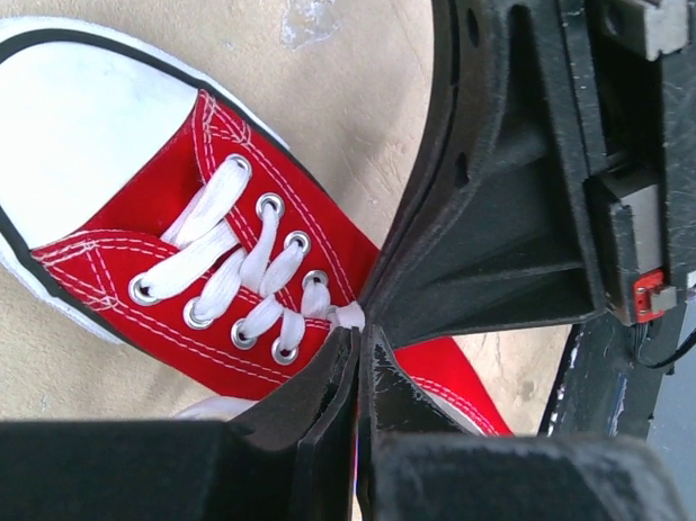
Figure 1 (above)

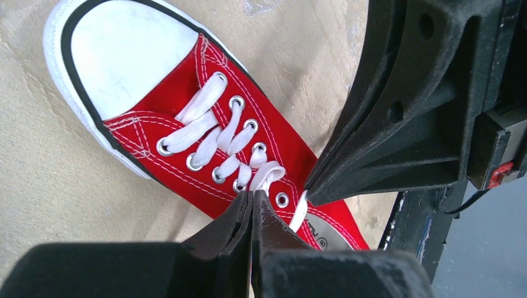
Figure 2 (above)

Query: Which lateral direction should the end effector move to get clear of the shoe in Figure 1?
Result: right
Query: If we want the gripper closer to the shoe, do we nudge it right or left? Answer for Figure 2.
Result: left
